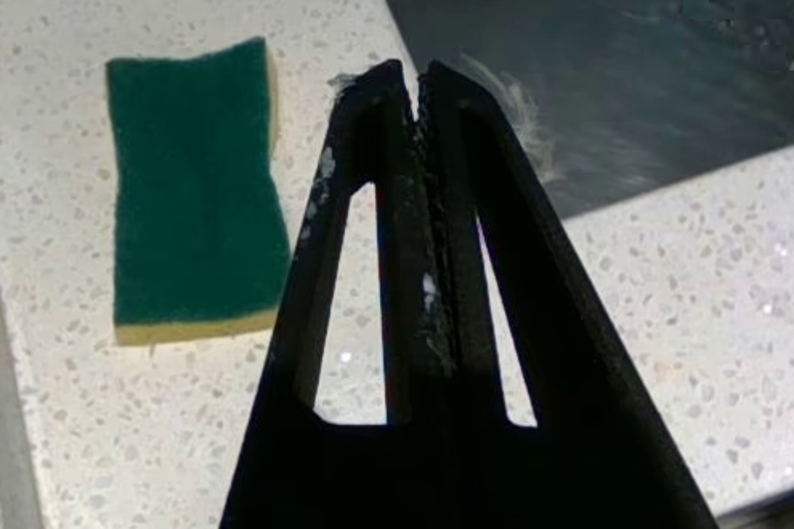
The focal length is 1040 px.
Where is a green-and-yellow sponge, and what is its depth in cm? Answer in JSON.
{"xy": [194, 191], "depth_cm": 34.0}
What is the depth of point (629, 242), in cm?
33.9
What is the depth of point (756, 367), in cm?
31.9
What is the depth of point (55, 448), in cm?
31.0
